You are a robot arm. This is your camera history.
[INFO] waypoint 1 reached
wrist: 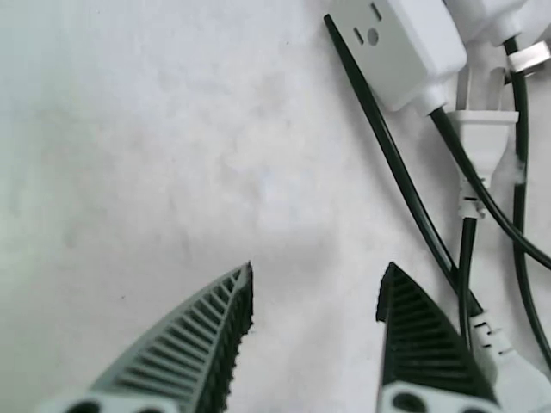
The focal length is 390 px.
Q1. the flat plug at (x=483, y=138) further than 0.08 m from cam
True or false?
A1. True.

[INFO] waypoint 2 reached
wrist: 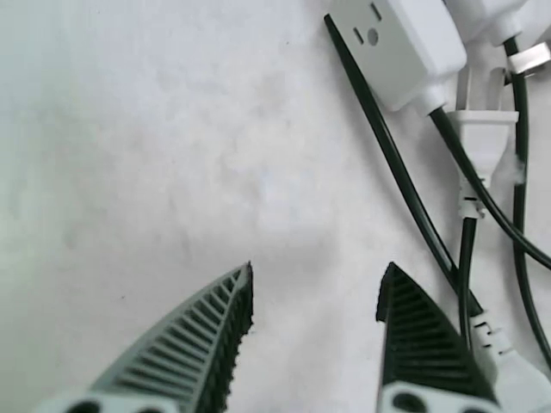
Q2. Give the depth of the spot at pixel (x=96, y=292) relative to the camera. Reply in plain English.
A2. Relative to the camera, the spot at pixel (x=96, y=292) sits at a depth of 0.151 m.

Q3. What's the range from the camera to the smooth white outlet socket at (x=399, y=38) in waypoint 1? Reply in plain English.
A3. Seen from the camera, the smooth white outlet socket at (x=399, y=38) in waypoint 1 lies at a depth of 0.116 m.

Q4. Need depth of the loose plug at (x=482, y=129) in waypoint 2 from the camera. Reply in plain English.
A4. In camera coordinates, the loose plug at (x=482, y=129) in waypoint 2 has a depth of 0.125 m.

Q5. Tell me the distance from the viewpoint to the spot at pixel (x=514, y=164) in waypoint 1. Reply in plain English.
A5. The camera sees the spot at pixel (x=514, y=164) in waypoint 1 at a depth of 0.130 m.

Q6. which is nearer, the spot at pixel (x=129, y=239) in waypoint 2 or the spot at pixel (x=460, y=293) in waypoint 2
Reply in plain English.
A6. Looking at the spot at pixel (x=129, y=239) in waypoint 2 and the spot at pixel (x=460, y=293) in waypoint 2, what sits nearer the lens is the spot at pixel (x=460, y=293) in waypoint 2.

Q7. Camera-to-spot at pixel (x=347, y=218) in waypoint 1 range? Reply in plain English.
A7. The distance between the lens and the spot at pixel (x=347, y=218) in waypoint 1 is 0.139 m.

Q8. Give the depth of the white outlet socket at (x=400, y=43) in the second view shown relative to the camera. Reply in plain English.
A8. The image puts the white outlet socket at (x=400, y=43) in the second view shown at a depth of 0.116 m.

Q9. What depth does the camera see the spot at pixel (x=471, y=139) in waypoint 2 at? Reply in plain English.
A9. The camera sees the spot at pixel (x=471, y=139) in waypoint 2 at a depth of 0.125 m.

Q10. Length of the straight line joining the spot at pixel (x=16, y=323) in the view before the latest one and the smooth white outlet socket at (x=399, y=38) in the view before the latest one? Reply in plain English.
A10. The distance from the spot at pixel (x=16, y=323) in the view before the latest one to the smooth white outlet socket at (x=399, y=38) in the view before the latest one is 0.173 m.

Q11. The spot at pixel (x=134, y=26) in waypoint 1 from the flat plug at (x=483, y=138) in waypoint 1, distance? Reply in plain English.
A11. Measured point to point, the spot at pixel (x=134, y=26) in waypoint 1 and the flat plug at (x=483, y=138) in waypoint 1 are 0.129 m apart.

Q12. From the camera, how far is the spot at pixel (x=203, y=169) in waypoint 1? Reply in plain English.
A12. The camera is separated from the spot at pixel (x=203, y=169) in waypoint 1 by 0.145 m.

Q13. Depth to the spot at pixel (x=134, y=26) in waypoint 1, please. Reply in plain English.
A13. The z-distance from the camera to the spot at pixel (x=134, y=26) in waypoint 1 is 0.148 m.

